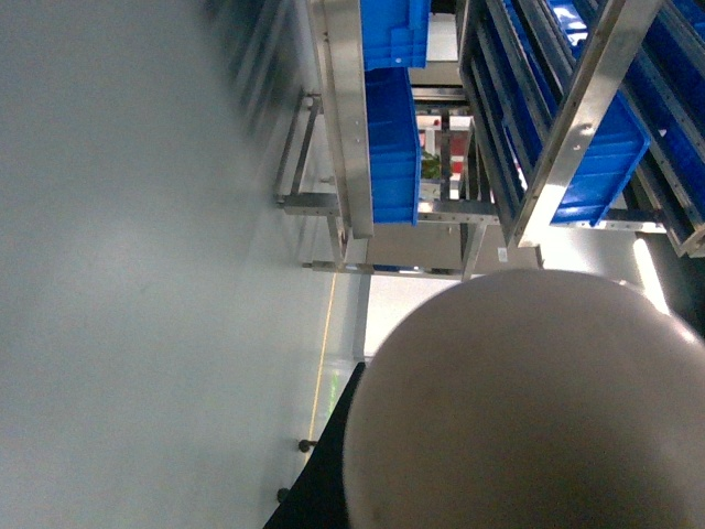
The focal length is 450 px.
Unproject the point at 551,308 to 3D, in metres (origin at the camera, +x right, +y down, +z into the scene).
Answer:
(0.039, 0.007, 0.093)

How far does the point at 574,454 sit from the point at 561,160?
1.16m

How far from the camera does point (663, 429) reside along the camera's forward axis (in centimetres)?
7.8

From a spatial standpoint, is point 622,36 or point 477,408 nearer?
point 477,408

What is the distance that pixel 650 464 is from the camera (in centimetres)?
7.5

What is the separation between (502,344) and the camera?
0.294 ft

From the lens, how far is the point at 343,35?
0.88m

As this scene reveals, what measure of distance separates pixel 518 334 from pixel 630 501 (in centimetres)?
3.3

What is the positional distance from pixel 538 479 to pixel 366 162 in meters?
1.15

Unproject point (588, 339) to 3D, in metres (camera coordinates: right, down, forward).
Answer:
(0.044, 0.013, 0.087)

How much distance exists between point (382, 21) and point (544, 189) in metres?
0.60

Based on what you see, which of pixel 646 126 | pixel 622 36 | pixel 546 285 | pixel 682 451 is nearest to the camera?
pixel 682 451

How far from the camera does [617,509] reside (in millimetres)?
73

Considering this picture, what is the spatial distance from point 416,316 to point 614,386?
42 mm

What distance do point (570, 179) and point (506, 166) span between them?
0.37 metres

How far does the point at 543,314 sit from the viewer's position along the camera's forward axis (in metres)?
0.09

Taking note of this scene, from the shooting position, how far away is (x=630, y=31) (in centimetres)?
81.5

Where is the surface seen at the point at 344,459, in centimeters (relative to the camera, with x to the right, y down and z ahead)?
(-0.4, 4.0, 9.6)

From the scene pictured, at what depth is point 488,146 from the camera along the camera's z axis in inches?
63.72

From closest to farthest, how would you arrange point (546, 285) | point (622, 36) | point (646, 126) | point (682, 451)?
1. point (682, 451)
2. point (546, 285)
3. point (622, 36)
4. point (646, 126)

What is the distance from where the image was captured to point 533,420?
0.263ft

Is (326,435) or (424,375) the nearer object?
(424,375)

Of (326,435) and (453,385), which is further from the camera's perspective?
(326,435)
